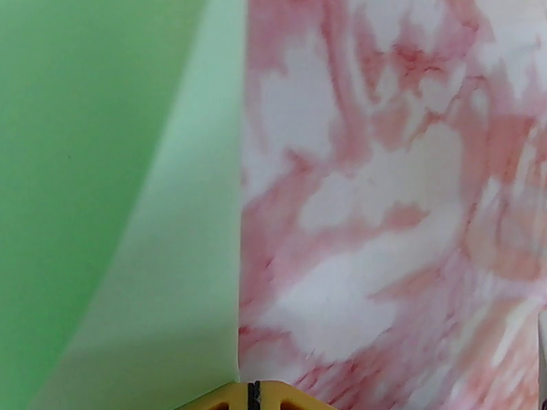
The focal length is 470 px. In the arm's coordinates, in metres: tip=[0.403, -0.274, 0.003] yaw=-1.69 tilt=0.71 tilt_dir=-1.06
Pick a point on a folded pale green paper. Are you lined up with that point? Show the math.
Folded pale green paper: at (30, 126)
Going straight down, the gripper lands at: (227, 386)
Error right in the image: about -0.037 m
Error up in the image: about 0.054 m
Image right, in the arm's axes = (cos(yaw), sin(yaw)) = (cos(-1.69), sin(-1.69)) = (-0.119, -0.993)
Image up, in the arm's axes = (-sin(yaw), cos(yaw)) = (0.993, -0.119)
Move = error right * image right + error up * image up = -0.037 * (-0.119, -0.993) + 0.054 * (0.993, -0.119) = (0.058, 0.030) m
Goal = tip + move = (0.403, -0.274) + (0.058, 0.030) = (0.461, -0.244) m
Distance to move = sqrt(0.058^2 + 0.030^2) = 0.065 m
Lined up (within 0.02 m)? 0.065 >= 0.02, so no
